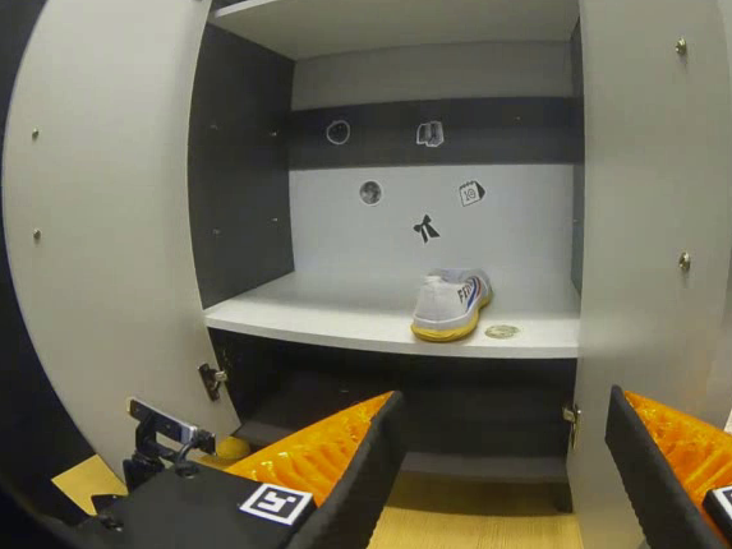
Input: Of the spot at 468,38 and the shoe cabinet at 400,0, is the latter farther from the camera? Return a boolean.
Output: False
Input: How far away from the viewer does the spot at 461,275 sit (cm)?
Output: Depth: 49.9 cm.
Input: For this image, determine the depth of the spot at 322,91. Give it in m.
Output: About 0.666 m.
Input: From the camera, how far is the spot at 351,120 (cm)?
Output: Estimated at 66.1 cm.
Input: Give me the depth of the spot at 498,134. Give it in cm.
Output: Estimated at 58.1 cm.
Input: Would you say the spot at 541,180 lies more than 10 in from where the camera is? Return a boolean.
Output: True
